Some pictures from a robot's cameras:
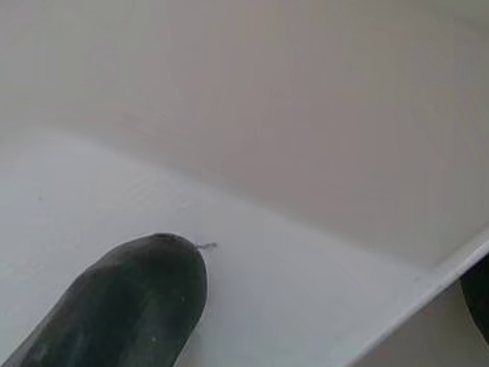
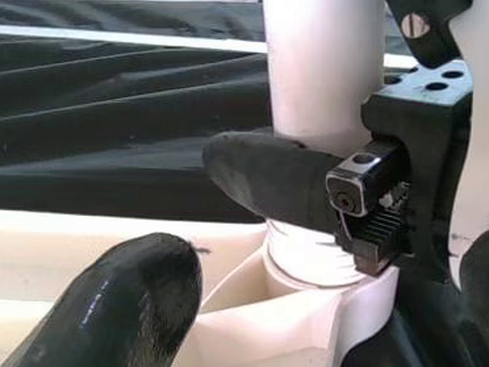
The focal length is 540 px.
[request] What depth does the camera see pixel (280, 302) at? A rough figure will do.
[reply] 16 centimeters or so.
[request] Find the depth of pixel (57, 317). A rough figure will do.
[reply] Looks like 7 centimeters.
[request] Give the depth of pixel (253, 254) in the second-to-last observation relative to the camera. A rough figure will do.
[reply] I'd estimate 11 centimeters.
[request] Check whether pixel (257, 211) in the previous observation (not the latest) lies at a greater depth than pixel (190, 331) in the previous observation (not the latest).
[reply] yes
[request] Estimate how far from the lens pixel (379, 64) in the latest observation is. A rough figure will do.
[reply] Maybe 15 centimeters.
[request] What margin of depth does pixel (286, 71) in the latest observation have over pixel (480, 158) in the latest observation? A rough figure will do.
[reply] The gap is 4 centimeters.
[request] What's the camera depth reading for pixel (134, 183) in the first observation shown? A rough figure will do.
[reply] Maybe 13 centimeters.
